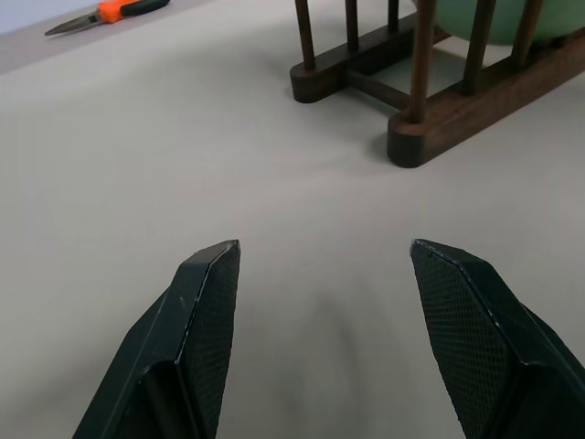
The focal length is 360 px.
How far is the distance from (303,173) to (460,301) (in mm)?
129

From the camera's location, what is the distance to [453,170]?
177mm

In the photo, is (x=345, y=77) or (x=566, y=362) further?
(x=345, y=77)

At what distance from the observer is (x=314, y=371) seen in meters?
0.116

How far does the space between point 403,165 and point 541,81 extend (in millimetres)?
97

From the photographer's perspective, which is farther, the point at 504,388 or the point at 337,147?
the point at 337,147

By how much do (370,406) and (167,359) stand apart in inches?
2.82

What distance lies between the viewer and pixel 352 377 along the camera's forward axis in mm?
113

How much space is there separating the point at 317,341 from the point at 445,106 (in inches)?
5.15

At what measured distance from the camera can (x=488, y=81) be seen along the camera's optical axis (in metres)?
0.186

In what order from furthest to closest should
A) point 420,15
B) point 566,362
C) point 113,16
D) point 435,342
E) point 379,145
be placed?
point 113,16 → point 379,145 → point 420,15 → point 435,342 → point 566,362

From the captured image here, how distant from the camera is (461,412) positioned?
0.244ft

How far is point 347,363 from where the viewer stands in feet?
0.380

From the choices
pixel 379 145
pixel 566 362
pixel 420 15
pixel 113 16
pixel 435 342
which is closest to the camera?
pixel 566 362

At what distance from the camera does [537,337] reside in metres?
0.061

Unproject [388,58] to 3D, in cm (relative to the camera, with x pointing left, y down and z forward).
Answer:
(-6.7, -11.4, 25.3)

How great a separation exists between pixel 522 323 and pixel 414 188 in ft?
0.380

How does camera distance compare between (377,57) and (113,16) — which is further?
(113,16)

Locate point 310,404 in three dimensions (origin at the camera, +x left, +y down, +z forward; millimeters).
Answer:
(-5, 56, 109)

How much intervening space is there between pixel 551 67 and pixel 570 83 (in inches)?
1.23

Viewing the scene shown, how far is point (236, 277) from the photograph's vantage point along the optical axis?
3.97 inches

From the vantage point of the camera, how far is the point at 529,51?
0.656 feet

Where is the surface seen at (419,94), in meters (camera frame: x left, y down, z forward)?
(-0.057, -0.057, 0.162)
